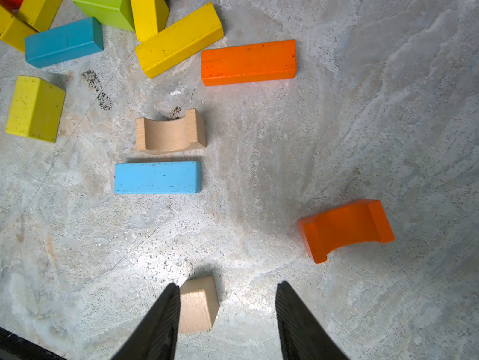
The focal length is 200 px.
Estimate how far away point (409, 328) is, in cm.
17.0
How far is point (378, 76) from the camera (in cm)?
18.7
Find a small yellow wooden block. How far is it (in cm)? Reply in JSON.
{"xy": [33, 120], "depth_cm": 20.8}
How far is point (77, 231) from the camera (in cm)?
22.1
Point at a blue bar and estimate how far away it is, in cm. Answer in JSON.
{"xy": [73, 40], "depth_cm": 22.4}
